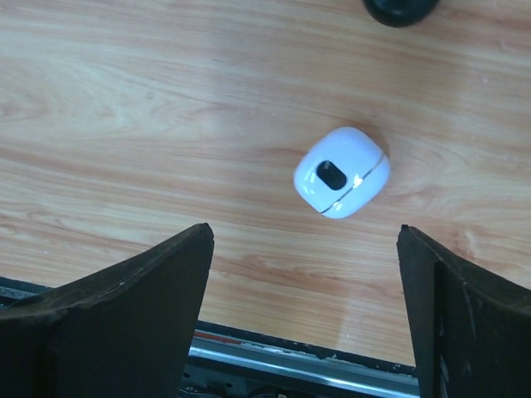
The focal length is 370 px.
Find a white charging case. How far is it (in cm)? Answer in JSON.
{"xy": [342, 170], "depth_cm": 20.6}
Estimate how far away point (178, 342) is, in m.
0.118
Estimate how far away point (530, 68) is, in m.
0.191
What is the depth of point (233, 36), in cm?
20.6
